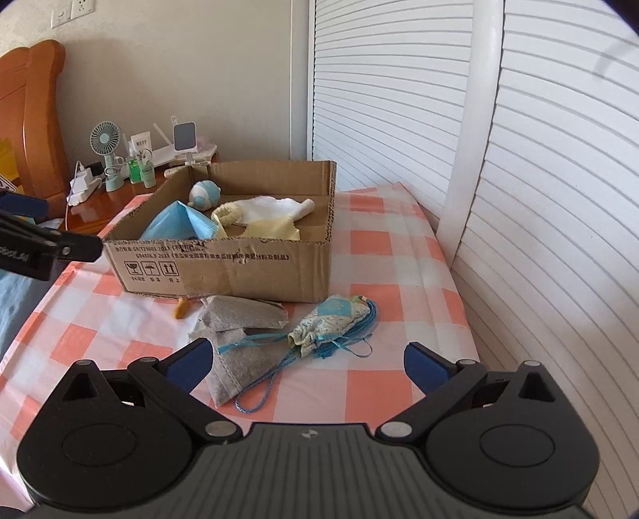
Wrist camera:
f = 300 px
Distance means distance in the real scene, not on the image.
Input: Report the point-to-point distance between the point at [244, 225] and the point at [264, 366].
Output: Approximately 20.8cm.
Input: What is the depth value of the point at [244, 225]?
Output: Approximately 37.8cm.
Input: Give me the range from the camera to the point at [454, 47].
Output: Approximately 30.5cm.
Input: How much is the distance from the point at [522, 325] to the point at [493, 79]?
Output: Approximately 29.4cm.
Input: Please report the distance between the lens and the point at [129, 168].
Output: Approximately 68.7cm.
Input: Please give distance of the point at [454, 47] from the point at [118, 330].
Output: Approximately 57.4cm.
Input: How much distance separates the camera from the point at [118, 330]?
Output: Approximately 27.0cm.
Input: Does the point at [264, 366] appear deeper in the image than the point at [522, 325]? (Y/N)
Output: N.
